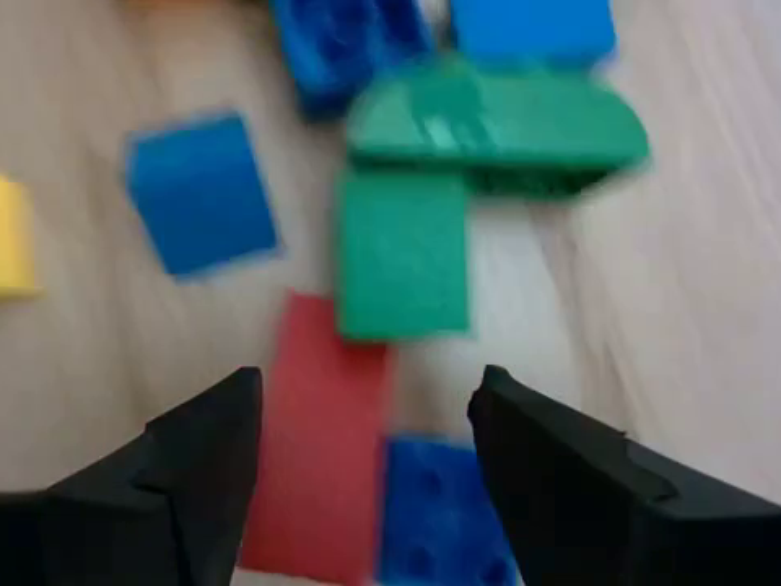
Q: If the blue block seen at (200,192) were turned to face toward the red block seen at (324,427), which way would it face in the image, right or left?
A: right
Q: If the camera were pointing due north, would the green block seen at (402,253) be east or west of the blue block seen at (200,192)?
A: east
